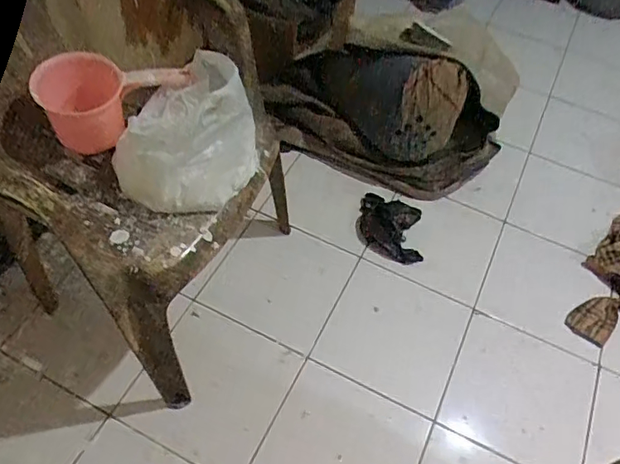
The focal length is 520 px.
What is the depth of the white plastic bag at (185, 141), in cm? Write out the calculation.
Edge pixels: (198, 49), (198, 212)
Actual size: about 26.8 cm
Size in the image = 212 - 49 = 163 px
Distance = focal length * actual size / size in the image = 520 * 26.8 / 163 = 85.5 cm
